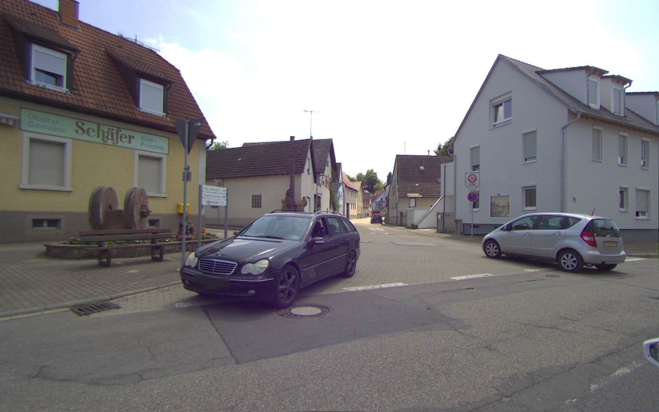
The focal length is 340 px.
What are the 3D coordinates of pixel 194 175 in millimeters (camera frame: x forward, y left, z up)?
(16242, 6626, 1530)

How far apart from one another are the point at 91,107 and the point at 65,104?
760 mm

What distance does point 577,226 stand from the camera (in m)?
9.17

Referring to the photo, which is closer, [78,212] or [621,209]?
[78,212]

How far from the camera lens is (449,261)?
9.88m

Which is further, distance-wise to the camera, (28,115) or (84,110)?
(84,110)

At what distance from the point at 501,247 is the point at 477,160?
13.5 meters

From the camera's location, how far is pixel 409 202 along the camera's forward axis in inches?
1741

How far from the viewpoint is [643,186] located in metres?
21.2

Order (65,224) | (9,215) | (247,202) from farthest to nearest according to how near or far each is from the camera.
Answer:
(247,202)
(65,224)
(9,215)

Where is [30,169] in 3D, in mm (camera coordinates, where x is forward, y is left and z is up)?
(11577, 10326, 1294)

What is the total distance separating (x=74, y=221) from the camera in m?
12.4

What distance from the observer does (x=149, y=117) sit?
46.6 ft

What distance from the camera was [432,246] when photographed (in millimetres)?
14058

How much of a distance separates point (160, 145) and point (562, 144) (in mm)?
19738

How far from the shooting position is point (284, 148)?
2708 centimetres

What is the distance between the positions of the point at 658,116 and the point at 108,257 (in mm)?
31909

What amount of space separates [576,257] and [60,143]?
17.1 m

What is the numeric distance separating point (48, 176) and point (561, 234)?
1676cm

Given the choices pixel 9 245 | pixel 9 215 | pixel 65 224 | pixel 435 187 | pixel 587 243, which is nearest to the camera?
pixel 587 243

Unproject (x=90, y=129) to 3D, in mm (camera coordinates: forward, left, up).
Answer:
(12824, 9167, 2878)

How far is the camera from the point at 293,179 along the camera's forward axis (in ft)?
80.1

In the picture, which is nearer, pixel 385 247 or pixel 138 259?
pixel 138 259
